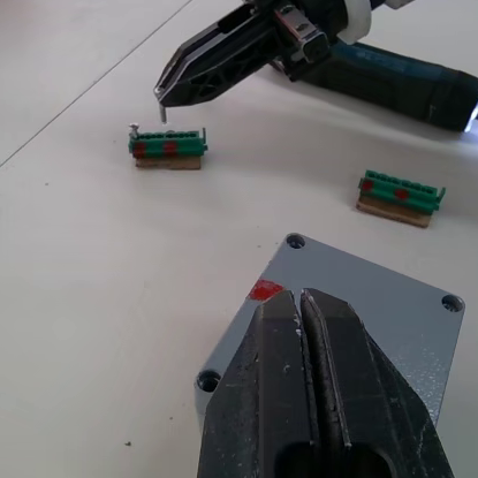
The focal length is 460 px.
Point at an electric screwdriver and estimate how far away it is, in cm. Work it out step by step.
Location: (403, 86)
Edge pixels: (432, 124), (451, 68)
Apparent size = √((451 − 432)² + (124 − 68)²) = 59 px
Actual size ≈ 4.0 cm
Distance = focal length × actual size / apparent size = 460 × 4.0 / 59 = 31.2 cm
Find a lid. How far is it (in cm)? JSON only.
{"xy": [369, 310], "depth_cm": 16.2}
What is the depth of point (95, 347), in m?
0.211
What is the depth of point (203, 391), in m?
0.137
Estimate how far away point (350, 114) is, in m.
0.343
